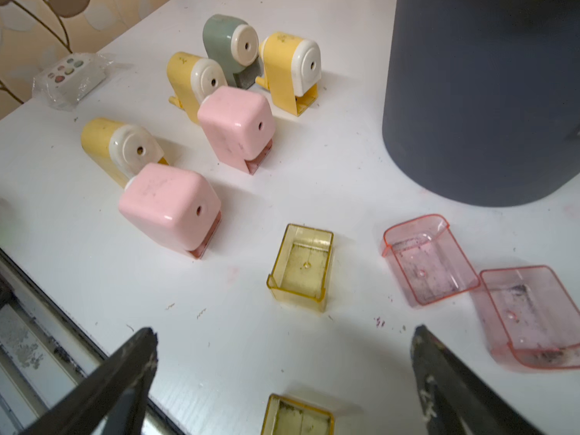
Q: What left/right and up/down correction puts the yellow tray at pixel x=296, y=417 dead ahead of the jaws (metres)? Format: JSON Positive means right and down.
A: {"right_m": 0.009, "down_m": 0.128}
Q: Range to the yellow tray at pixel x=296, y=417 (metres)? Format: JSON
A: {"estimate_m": 0.188}
